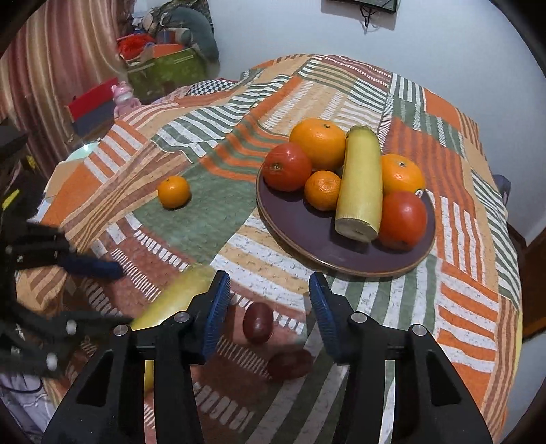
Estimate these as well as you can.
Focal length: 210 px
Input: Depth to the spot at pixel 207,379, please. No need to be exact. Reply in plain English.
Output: The camera depth at the spot at pixel 207,379 is 10 centimetres.
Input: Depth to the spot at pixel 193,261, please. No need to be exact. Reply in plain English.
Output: The camera depth at the spot at pixel 193,261 is 16 centimetres.
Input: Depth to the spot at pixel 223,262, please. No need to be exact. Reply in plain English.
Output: The camera depth at the spot at pixel 223,262 is 16 centimetres.
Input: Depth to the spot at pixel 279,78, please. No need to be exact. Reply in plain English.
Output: The camera depth at the spot at pixel 279,78 is 35 centimetres.
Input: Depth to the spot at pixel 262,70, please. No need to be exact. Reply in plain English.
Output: The camera depth at the spot at pixel 262,70 is 44 centimetres.
